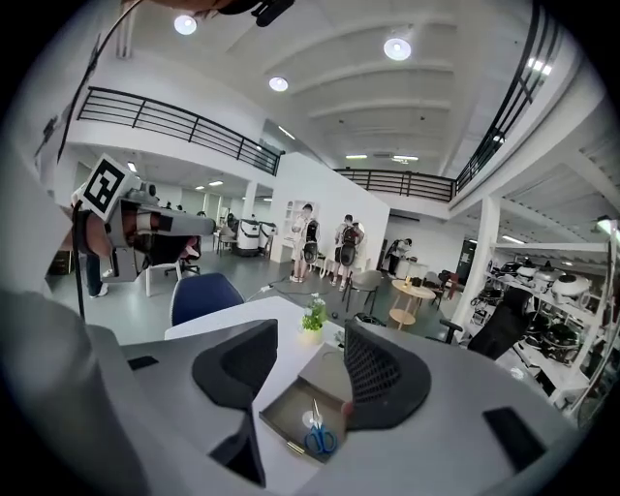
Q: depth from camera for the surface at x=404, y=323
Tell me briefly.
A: 1.59 meters.
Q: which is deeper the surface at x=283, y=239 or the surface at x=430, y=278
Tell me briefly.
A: The surface at x=283, y=239 sits farther back.
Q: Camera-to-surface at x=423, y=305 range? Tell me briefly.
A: That's 2.74 meters.
